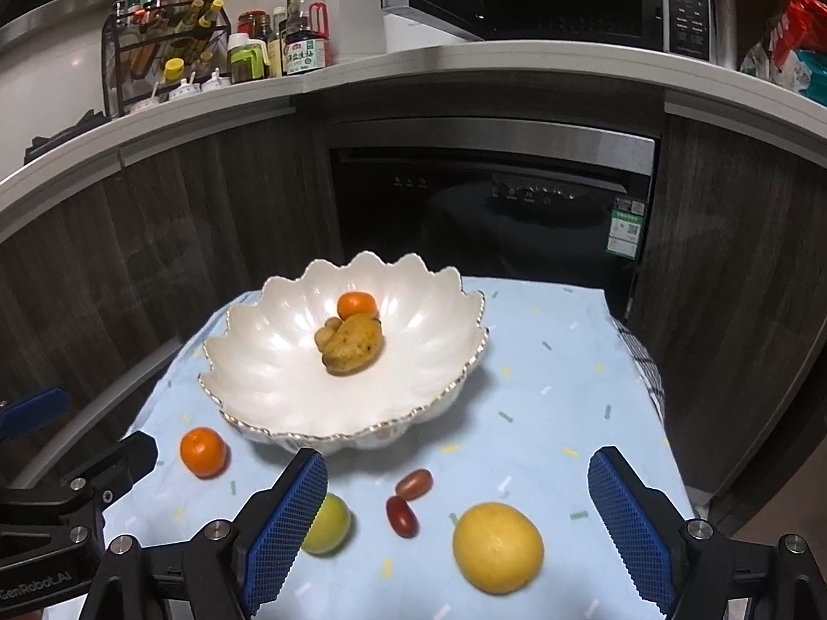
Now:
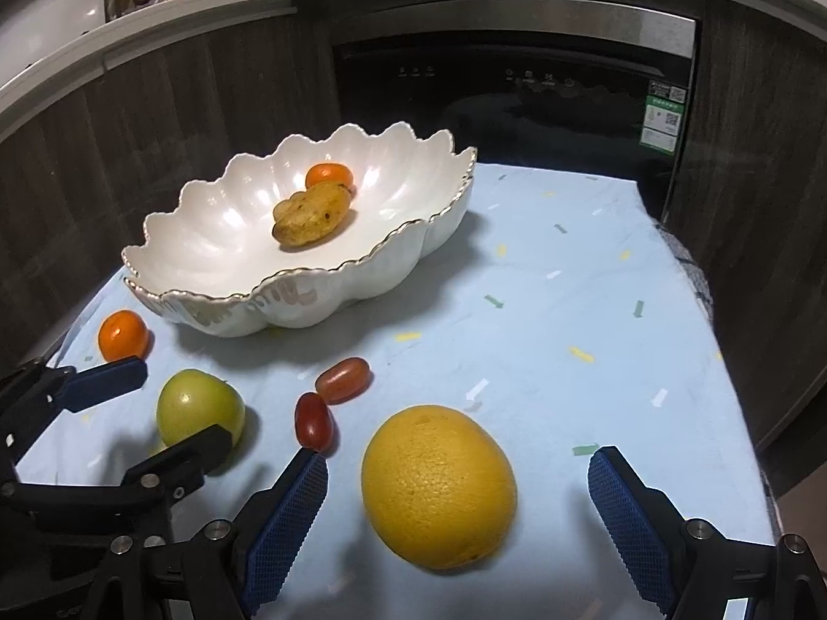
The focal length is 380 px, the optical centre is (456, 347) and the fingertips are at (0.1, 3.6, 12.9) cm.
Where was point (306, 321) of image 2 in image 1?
[384, 446]
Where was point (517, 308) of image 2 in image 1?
[524, 421]
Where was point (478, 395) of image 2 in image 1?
[506, 487]
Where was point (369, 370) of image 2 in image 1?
[431, 476]
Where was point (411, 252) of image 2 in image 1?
[457, 390]
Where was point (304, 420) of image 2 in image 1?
[396, 515]
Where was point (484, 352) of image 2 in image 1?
[507, 458]
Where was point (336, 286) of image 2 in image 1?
[408, 420]
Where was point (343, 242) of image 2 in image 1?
[382, 368]
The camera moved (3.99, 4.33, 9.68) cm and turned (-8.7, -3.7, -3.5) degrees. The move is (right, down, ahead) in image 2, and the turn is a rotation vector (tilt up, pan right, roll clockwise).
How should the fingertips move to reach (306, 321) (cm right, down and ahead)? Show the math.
Match in image 1: (384, 446)
Lens distortion: small
With the camera's turn undone = (384, 446) rotated by (8.7, 3.7, 3.5) degrees = (407, 382)
Parallax in x = 407 - 306 = 101 px
Pixels from centre = 407 - 456 = -49 px
Depth = (focal length * move right - pixels from centre * move ahead) / parallax = (380 * 3.99 - (-49) * 9.68) / 101 = (1516.2 - (-474.32)) / 101 = 1990.52 / 101 = 19.7 cm
Right of the camera ~ -8.3 cm
Down from the camera ~ -1.4 cm
Offset = (right, down, depth) - fingertips = (-8.3, -1.4, 19.7) - (0.1, 3.6, 12.9) = (-8.4, -5.0, 6.8) cm
Between the fingers? no
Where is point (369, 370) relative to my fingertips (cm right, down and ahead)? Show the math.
Match in image 1: (431, 476)
Lens distortion: small
With the camera's turn undone = (431, 476) rotated by (8.7, 3.7, 3.5) degrees = (450, 413)
Parallax in x = 450 - 369 = 81 px
Pixels from centre = 450 - 456 = -6 px
Depth = (focal length * move right - pixels from centre * move ahead) / parallax = (380 * 3.99 - (-6) * 9.68) / 81 = (1516.2 - (-58.08)) / 81 = 1574.28 / 81 = 19.4 cm
Right of the camera = (x - centre x) * depth / focal length = (369 - 456) * 19.4 / 380 = -4.4 cm
Down from the camera = (y - centre y) * depth / focal length = (370 - 347) * 19.4 / 380 = 1.2 cm
Offset = (right, down, depth) - fingertips = (-4.4, 1.2, 19.4) - (0.1, 3.6, 12.9) = (-4.5, -2.4, 6.5) cm
Between the fingers? no
